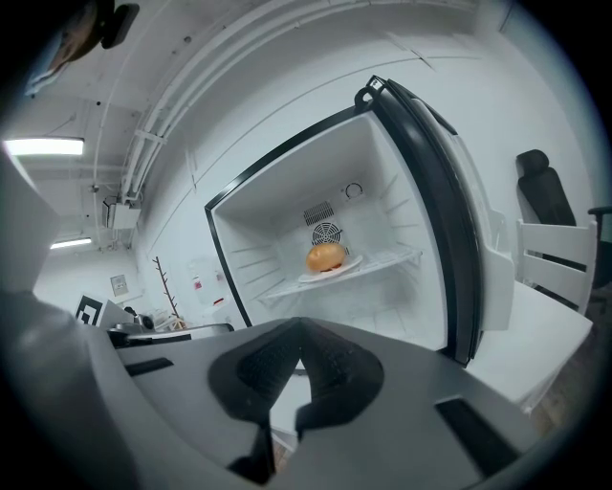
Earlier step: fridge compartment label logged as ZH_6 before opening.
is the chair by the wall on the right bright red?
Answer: No, the slatted chair on the right is white.
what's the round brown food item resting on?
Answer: a white plate on the fridge shelf
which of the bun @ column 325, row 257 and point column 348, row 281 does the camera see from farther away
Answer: point column 348, row 281
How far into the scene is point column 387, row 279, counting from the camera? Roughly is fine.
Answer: 15 inches
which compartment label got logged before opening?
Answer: ZH_6
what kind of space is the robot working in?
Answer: white-walled indoor room with exposed ceiling pipes
